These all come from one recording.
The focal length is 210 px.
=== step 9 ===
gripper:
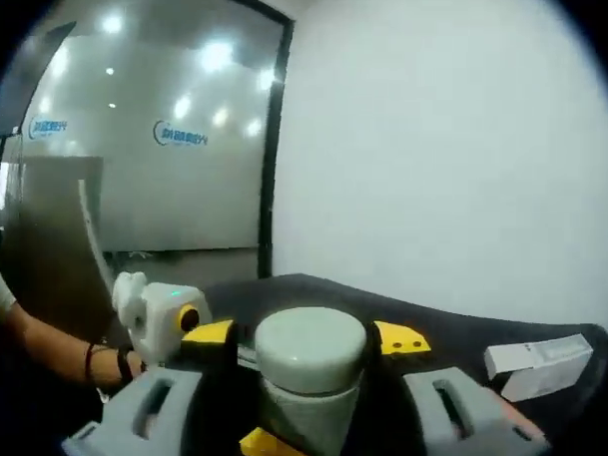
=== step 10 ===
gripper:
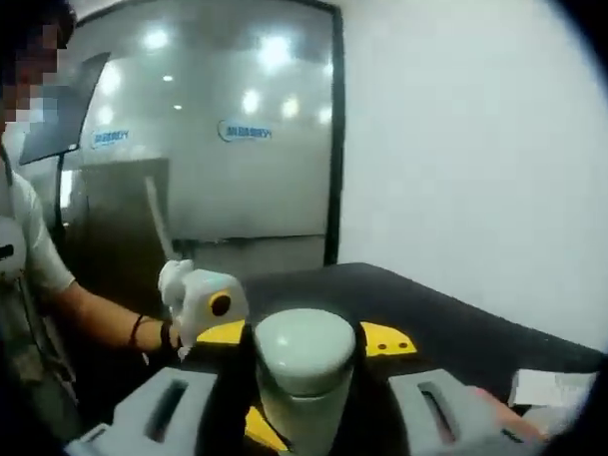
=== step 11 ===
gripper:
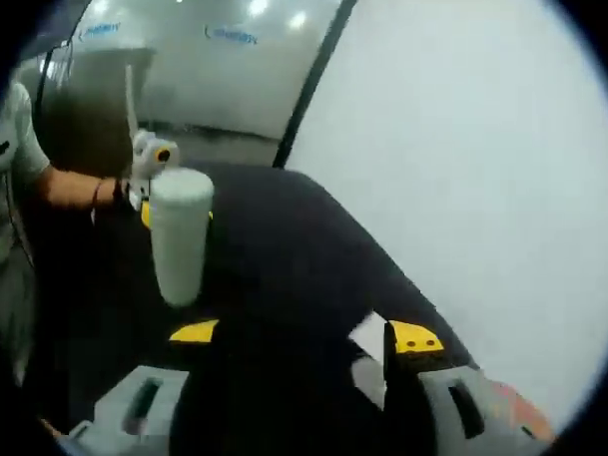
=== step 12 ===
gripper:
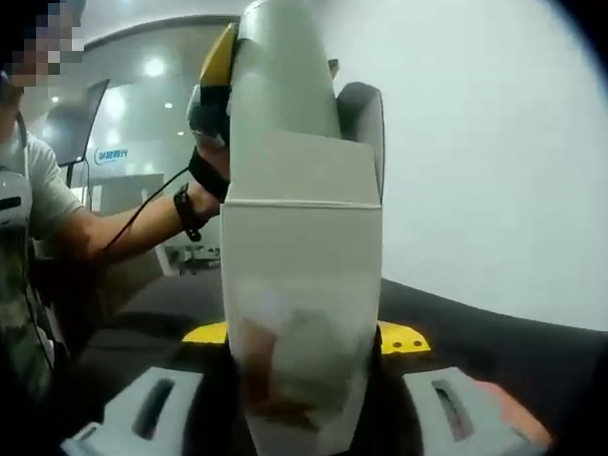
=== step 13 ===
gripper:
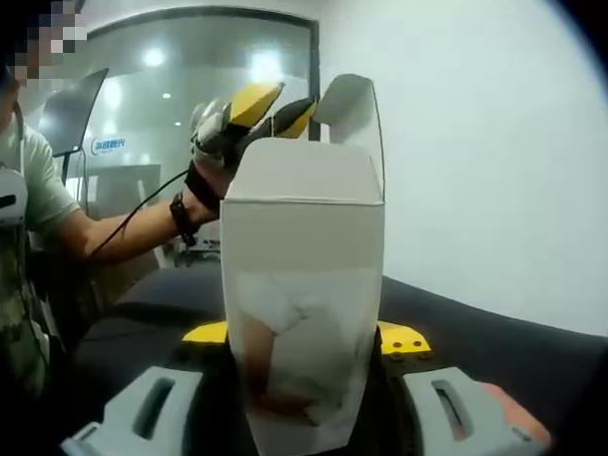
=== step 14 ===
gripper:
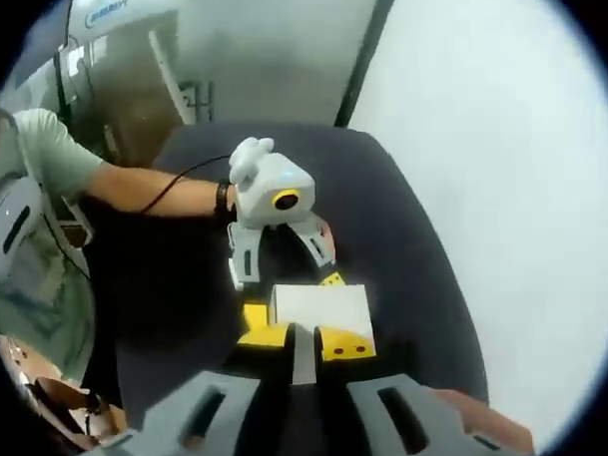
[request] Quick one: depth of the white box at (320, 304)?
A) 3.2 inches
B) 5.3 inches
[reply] B)
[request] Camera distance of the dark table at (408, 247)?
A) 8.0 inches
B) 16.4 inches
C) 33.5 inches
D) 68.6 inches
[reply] B)
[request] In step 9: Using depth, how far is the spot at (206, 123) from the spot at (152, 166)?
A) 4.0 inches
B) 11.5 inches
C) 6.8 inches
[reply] B)
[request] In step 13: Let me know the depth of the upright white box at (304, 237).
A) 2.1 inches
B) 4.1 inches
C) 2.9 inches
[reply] C)
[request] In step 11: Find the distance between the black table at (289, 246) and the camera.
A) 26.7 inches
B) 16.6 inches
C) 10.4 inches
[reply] B)
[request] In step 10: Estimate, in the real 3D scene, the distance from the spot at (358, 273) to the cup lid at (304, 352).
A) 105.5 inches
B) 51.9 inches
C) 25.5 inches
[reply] C)
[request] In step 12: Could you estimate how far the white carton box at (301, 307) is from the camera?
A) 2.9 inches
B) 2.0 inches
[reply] A)
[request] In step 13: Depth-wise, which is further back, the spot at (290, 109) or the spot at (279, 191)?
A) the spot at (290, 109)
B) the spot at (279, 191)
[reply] A)
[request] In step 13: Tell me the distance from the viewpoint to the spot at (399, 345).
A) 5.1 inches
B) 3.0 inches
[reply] B)
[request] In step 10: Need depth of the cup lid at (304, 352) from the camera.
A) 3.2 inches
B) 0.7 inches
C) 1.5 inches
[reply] A)
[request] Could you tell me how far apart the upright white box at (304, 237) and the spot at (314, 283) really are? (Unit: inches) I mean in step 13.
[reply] 0.7 inches
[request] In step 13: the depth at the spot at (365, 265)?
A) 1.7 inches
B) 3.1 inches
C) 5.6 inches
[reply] B)
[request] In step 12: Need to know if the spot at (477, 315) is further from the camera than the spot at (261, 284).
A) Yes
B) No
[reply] A)
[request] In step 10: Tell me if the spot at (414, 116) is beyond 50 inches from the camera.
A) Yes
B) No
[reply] B)
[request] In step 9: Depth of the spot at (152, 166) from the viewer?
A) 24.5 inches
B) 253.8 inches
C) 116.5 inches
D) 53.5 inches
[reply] A)
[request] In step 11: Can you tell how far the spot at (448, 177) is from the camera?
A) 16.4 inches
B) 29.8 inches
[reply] A)
